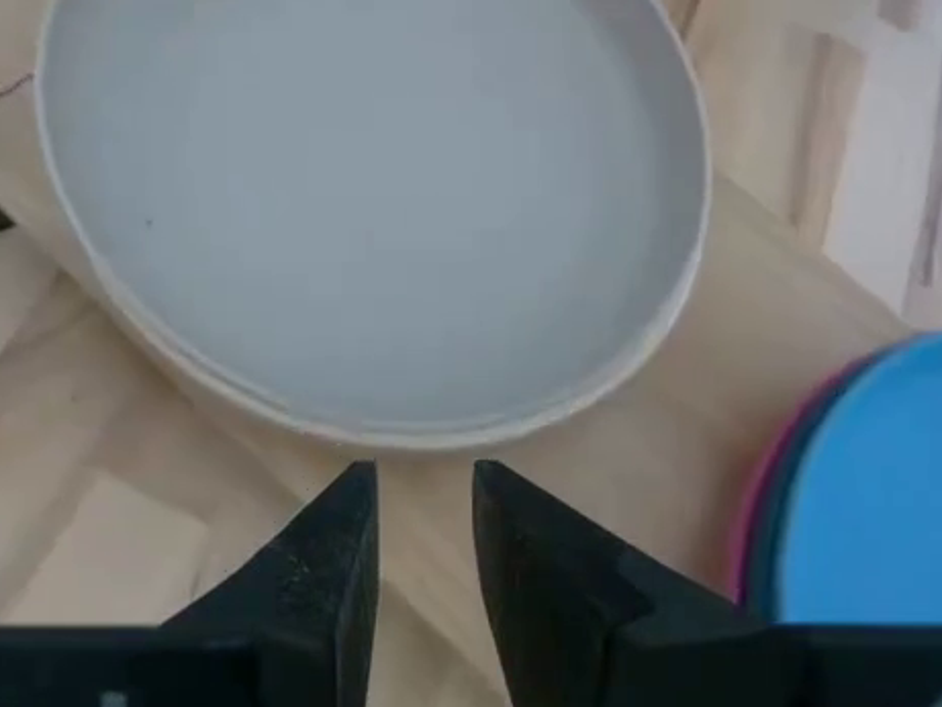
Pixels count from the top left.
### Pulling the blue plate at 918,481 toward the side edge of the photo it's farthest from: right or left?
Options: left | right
left

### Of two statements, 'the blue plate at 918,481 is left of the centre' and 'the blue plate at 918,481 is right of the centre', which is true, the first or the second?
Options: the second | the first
the second

